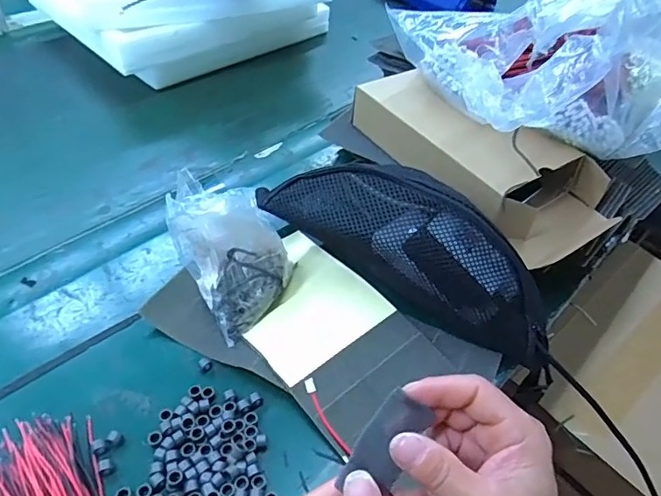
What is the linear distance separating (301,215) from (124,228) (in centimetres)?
19.2

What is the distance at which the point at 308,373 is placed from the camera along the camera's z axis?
0.40 m

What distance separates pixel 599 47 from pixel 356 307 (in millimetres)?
291

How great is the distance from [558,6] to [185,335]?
50.4 cm

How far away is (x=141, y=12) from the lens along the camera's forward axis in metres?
0.61

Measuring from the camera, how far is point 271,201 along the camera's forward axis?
0.47 m

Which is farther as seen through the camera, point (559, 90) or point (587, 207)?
point (587, 207)

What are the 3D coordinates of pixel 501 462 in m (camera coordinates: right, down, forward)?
(0.089, 0.111, 0.254)

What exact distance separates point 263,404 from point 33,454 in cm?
15.6

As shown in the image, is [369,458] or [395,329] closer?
[369,458]

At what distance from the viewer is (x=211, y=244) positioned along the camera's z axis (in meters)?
0.43

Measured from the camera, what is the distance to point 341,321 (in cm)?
43.8

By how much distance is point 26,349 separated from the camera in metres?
0.43

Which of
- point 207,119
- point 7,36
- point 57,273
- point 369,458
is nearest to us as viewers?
point 369,458

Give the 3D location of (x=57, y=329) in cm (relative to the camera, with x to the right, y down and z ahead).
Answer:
(-23.3, 6.9, 44.2)

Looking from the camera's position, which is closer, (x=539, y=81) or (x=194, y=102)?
(x=539, y=81)

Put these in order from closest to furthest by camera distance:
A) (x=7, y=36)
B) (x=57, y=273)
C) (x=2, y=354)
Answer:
(x=2, y=354)
(x=57, y=273)
(x=7, y=36)

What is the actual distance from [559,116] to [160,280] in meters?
0.42

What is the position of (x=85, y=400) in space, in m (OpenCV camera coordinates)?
(-0.187, 0.117, 0.396)

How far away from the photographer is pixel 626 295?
849 mm

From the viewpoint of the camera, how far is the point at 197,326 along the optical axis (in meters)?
0.45

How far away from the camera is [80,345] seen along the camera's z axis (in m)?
0.43

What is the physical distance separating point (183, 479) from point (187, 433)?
0.105ft
